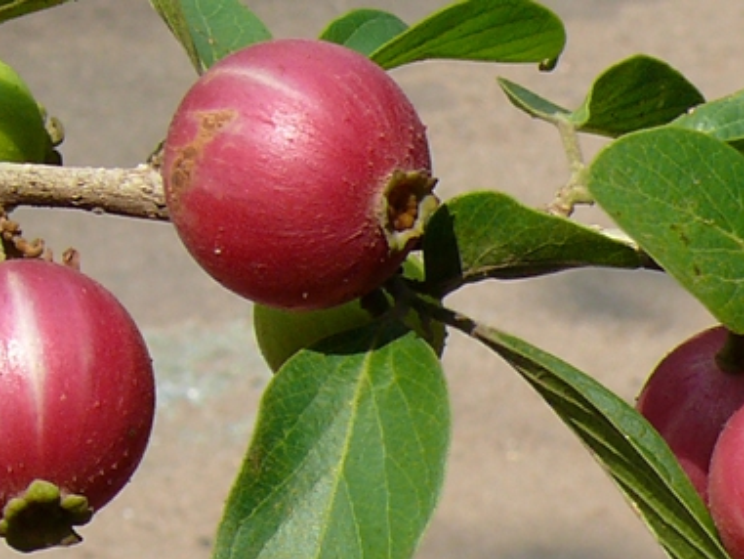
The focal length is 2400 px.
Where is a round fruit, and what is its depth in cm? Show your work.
Pixel: (26, 399)
Opposite edges: (16, 260), (38, 548)
Apparent span = √((38 - 16)² + (548 - 260)²) = 289 px
Real span ≈ 2.6 cm
Depth = focal length · real span / apparent span = 2400 · 2.6 / 289 = 21.6 cm
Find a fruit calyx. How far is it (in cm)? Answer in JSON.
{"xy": [43, 518], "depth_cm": 21.9}
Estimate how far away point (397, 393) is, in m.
0.228
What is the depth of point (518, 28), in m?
0.262
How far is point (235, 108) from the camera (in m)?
0.222
